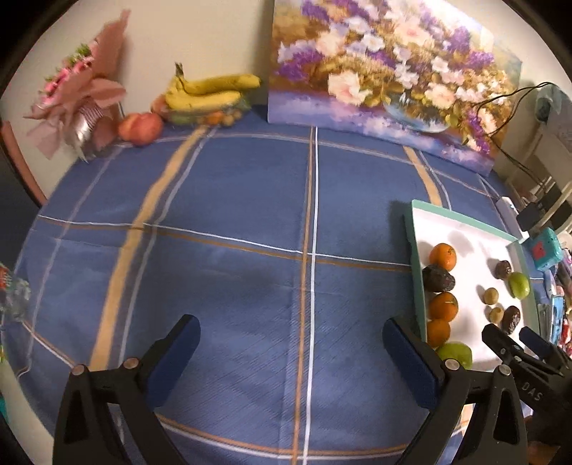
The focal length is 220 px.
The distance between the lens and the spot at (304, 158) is 12.7 inches.
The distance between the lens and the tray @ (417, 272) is 8.5 inches.
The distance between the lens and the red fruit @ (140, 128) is 12.2 inches.
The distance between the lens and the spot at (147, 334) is 7.1 inches.
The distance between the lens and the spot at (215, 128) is 14.6 inches.
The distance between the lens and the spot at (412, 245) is 9.4 inches.
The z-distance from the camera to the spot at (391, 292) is 8.8 inches.
